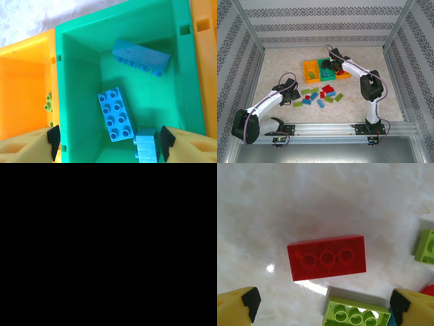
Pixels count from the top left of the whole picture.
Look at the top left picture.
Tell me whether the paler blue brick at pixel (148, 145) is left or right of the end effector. right
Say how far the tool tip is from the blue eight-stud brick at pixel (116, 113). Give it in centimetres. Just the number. 7.9
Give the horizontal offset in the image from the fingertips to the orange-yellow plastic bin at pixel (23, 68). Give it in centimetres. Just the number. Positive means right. -14.1
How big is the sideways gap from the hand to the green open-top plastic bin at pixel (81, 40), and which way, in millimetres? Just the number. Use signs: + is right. -32
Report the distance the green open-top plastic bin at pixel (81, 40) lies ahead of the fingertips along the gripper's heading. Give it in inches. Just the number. 3.8
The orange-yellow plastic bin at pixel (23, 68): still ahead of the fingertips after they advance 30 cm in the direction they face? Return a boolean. false
